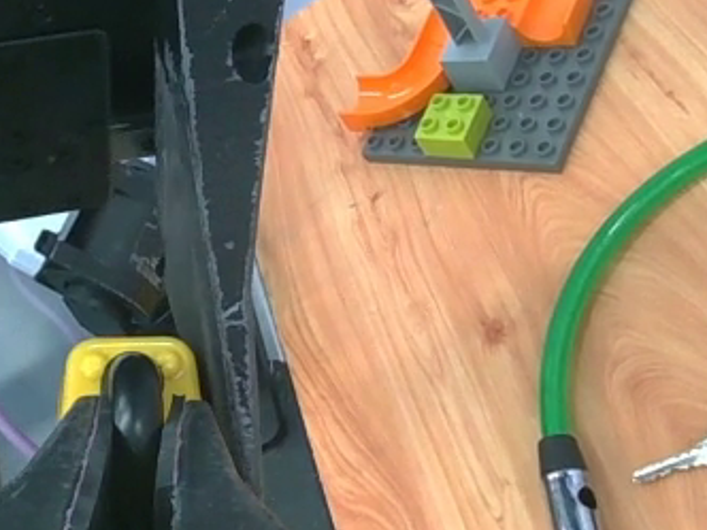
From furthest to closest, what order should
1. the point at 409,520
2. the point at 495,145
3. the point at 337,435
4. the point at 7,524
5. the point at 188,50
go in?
the point at 495,145, the point at 337,435, the point at 409,520, the point at 188,50, the point at 7,524

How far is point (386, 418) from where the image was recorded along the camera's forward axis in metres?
0.500

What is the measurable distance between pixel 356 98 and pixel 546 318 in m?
0.200

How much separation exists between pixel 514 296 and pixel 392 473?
113 mm

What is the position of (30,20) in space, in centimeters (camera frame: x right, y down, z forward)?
(-5.5, -4.2, 15.2)

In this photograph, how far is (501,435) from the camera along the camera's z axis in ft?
1.532

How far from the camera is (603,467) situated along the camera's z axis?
0.437m

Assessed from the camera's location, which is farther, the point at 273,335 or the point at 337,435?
the point at 273,335

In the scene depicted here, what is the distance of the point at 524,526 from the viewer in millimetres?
438

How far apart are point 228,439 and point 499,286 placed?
14.69 inches

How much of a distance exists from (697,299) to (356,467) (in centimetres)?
18.2

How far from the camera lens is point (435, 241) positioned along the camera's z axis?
0.549 meters

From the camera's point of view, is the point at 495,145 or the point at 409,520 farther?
the point at 495,145

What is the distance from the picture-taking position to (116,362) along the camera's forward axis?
0.460 feet

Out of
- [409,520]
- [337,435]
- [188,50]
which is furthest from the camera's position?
[337,435]

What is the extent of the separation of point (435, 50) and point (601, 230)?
16.8cm

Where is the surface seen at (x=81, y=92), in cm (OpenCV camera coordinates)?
(-5.1, -3.2, 16.6)

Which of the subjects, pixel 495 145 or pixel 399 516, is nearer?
pixel 399 516

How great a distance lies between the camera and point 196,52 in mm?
141

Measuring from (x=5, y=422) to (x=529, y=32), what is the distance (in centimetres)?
43.2

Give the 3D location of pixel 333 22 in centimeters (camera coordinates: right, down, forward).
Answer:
(-1.8, -18.0, 70.0)

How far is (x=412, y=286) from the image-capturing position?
538 mm

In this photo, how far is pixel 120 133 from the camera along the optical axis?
185 millimetres
